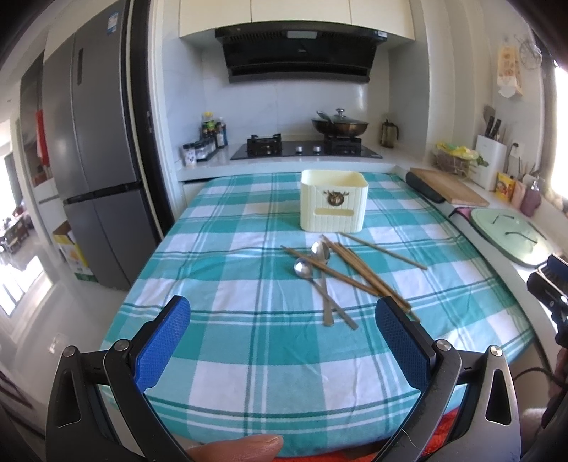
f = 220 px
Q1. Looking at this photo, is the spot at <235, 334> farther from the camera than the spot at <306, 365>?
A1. Yep.

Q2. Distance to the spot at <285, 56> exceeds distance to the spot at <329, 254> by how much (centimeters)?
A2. 47.8

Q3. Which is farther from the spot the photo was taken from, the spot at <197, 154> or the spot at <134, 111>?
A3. spot at <197, 154>

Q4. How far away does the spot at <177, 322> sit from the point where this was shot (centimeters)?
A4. 9.4

